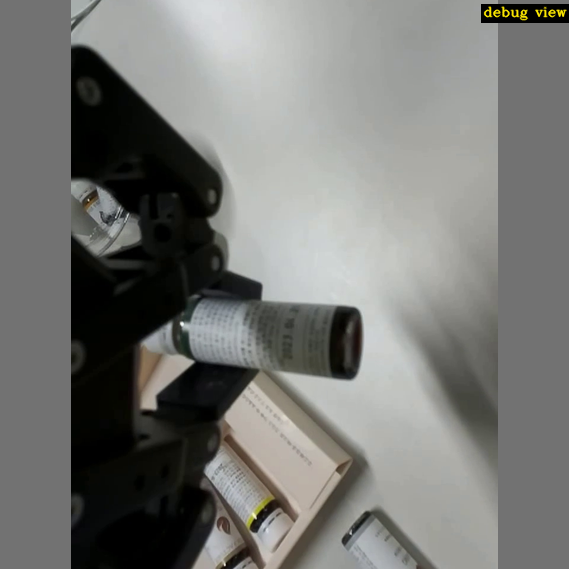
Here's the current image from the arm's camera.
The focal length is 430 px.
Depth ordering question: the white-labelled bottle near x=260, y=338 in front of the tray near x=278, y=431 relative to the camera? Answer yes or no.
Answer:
yes
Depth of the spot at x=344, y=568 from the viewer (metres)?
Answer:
0.280 m
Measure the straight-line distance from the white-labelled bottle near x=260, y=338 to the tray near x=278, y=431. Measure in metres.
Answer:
0.157 m
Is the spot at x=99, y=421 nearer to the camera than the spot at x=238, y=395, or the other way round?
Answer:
the spot at x=99, y=421
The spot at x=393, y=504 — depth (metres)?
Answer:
0.268 m
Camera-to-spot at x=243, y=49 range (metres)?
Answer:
0.364 m
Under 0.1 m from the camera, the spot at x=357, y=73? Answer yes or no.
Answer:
no
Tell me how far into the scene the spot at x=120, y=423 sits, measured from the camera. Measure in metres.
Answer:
0.095 m
